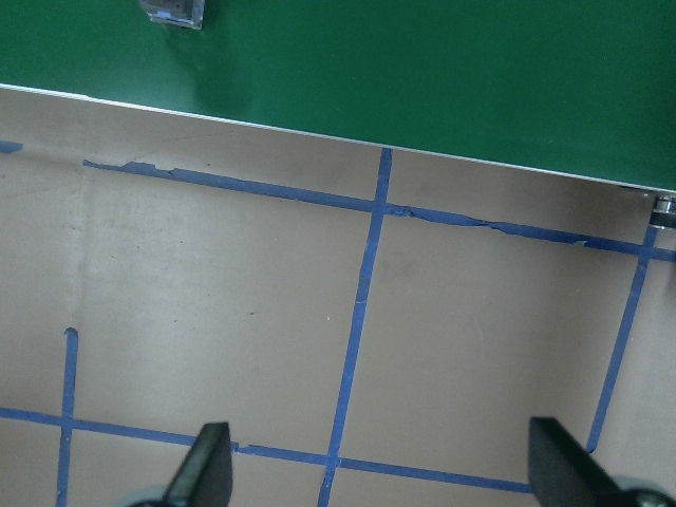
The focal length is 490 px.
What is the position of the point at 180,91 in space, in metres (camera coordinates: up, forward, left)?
(0.110, 0.332, 0.108)

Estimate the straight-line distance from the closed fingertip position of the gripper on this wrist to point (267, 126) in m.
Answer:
0.235

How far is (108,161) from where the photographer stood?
41.0cm

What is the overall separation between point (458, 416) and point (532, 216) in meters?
0.194

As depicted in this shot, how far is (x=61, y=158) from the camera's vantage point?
0.409 m

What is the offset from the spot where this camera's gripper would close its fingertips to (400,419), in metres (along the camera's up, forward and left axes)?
(-0.096, 0.293, -0.044)

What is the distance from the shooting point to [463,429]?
45.6 cm

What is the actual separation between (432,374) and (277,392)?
14.2cm

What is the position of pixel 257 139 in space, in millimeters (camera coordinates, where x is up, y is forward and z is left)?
(94, 408, 69)

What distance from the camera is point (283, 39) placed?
328 mm

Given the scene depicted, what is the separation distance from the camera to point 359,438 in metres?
0.456

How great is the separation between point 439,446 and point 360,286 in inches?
6.72

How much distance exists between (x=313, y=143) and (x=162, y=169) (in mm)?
128

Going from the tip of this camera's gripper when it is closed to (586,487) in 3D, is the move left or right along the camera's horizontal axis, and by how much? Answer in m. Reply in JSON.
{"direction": "right", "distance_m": 0.044}

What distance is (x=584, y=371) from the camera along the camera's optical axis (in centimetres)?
44.8

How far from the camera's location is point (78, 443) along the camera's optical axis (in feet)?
1.487

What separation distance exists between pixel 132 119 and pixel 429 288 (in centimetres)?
28.8

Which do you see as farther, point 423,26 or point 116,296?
point 116,296

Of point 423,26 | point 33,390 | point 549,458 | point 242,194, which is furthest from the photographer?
point 33,390

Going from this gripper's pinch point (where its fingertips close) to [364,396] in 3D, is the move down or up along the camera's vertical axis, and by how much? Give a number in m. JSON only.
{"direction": "down", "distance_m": 0.073}

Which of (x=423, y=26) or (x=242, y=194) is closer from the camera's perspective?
(x=423, y=26)

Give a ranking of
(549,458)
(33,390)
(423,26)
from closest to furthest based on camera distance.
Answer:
1. (549,458)
2. (423,26)
3. (33,390)

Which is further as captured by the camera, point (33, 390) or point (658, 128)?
point (33, 390)

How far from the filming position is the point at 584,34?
1.083 feet

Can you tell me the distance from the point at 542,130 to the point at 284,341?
270 millimetres

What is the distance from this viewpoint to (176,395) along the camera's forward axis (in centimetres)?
44.7

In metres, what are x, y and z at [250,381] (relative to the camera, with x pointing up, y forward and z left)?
(-0.116, 0.445, 0.081)
